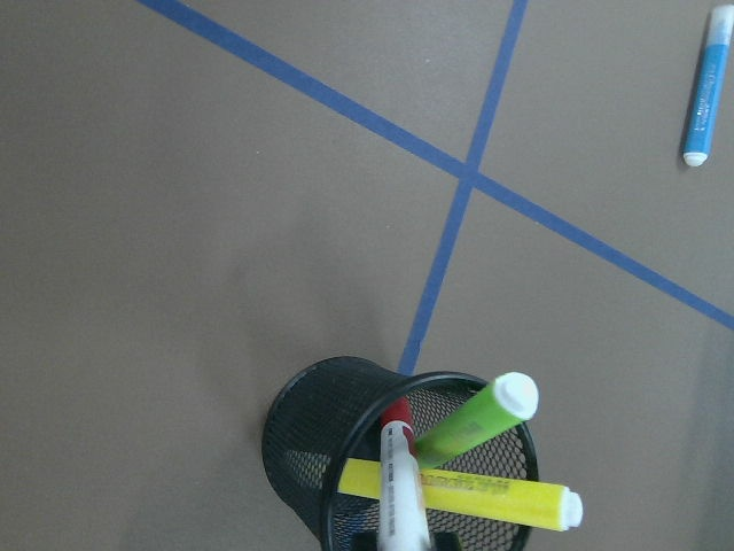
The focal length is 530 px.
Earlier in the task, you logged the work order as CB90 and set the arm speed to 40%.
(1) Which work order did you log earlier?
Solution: I logged the work order as CB90.
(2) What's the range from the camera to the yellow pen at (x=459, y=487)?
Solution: 7.4 inches
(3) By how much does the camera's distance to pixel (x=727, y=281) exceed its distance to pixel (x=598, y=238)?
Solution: 2.2 inches
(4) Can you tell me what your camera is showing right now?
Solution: A black mesh holder with green, yellow and red-and-white markers in it sits on a greyish surface crossed by blue lines, with a blue marker lying off to one side.
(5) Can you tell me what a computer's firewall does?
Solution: A firewall monitors network traffic and blocks connections that its rules don't allow.
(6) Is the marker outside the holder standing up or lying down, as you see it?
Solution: Lying down
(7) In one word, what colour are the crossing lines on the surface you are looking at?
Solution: Blue
